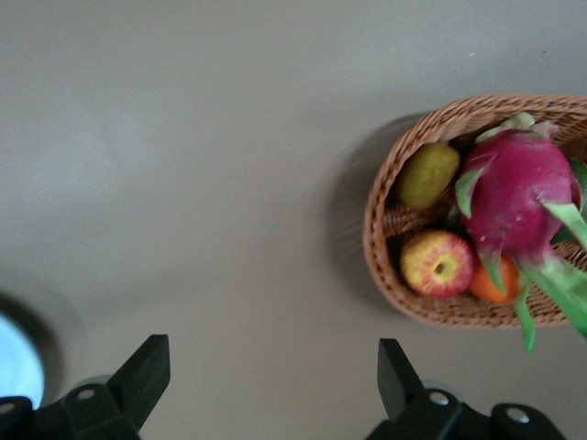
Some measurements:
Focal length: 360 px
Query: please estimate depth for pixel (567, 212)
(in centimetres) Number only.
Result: 30.1
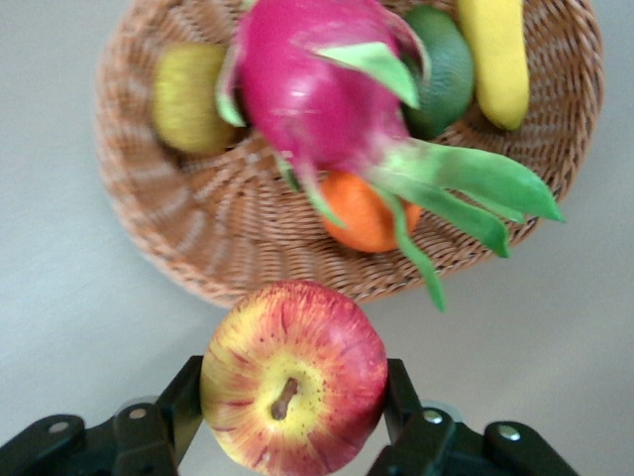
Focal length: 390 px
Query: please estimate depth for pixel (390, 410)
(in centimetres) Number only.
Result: 13.7
